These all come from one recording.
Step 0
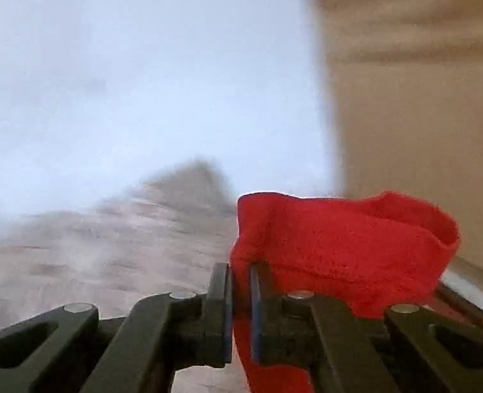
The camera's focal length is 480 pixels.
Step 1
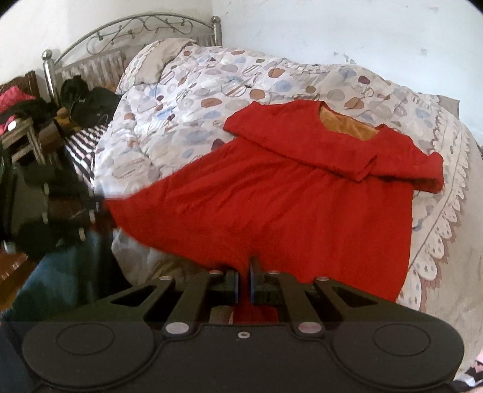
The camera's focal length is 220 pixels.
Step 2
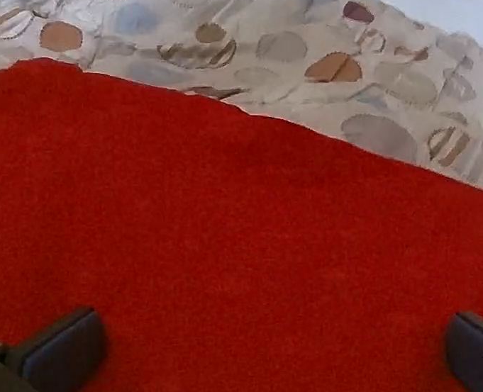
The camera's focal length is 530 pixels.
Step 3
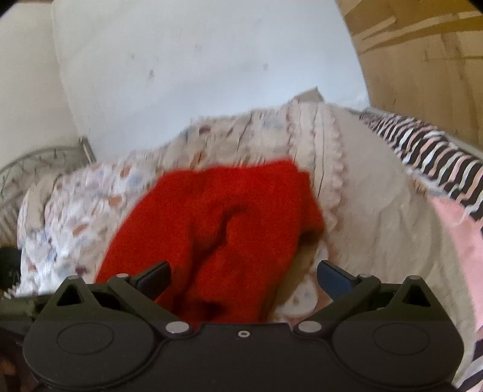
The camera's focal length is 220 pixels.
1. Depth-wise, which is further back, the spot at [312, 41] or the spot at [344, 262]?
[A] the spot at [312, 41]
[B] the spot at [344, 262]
[A]
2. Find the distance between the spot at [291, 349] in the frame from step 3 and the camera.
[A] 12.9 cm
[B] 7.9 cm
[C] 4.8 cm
[C]
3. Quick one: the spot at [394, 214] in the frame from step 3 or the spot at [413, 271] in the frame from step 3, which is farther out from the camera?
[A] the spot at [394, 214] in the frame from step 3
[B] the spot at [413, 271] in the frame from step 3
[A]
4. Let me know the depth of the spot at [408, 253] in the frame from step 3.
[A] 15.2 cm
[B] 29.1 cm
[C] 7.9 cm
[A]
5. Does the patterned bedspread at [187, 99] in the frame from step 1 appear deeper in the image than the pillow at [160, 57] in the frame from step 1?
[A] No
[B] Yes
[A]
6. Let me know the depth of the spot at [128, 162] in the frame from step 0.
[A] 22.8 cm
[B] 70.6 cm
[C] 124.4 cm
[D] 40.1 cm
[C]
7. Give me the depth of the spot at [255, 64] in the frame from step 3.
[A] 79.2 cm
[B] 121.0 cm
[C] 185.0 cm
[B]
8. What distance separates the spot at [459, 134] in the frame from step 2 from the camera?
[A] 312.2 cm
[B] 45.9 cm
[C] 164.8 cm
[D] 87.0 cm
[B]
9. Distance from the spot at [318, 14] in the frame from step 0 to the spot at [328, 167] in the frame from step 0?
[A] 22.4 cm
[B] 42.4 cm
[B]
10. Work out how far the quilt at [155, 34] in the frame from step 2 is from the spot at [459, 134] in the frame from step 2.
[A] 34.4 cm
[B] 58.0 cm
[A]
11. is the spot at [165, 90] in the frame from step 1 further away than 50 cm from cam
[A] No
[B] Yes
[B]
